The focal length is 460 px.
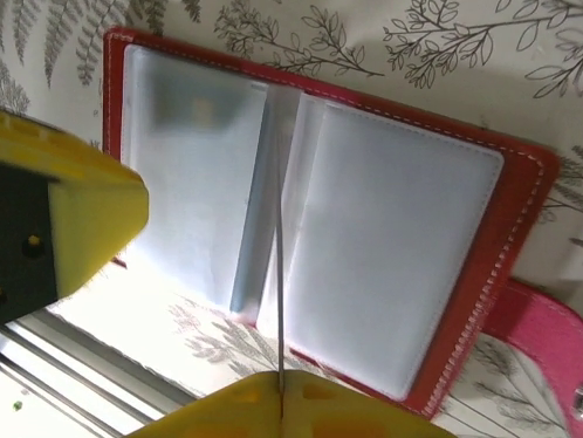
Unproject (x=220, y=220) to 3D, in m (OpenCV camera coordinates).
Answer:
(-0.026, 0.001, 0.168)

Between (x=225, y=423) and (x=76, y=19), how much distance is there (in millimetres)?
173

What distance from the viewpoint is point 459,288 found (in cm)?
14.1

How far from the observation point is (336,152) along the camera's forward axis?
0.143 metres

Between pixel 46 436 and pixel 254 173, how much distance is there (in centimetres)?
28.8

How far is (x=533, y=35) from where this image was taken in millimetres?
118

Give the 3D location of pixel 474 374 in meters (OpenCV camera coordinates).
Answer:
(0.063, 0.053, 0.159)

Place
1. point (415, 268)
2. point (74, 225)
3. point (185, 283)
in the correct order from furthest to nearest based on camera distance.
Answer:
point (185, 283) > point (415, 268) > point (74, 225)

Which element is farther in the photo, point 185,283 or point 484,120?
point 185,283

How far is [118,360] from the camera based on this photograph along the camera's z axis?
0.249m

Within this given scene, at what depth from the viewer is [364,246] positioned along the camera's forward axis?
150 millimetres

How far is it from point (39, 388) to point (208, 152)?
24.5 cm

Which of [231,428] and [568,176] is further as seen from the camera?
[568,176]

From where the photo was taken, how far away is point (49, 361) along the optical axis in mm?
287

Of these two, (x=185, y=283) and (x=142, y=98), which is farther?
(x=185, y=283)

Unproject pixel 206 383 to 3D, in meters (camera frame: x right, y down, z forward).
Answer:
(-0.042, 0.081, 0.224)

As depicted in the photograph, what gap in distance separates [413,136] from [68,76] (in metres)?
0.148

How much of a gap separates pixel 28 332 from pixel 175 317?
0.431 feet

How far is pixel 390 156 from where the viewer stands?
0.136m

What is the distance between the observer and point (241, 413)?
0.072 metres

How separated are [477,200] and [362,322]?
58 mm

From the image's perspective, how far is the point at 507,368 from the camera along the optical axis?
15.3 cm

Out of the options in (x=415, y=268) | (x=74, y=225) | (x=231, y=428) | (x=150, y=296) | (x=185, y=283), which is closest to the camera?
(x=231, y=428)
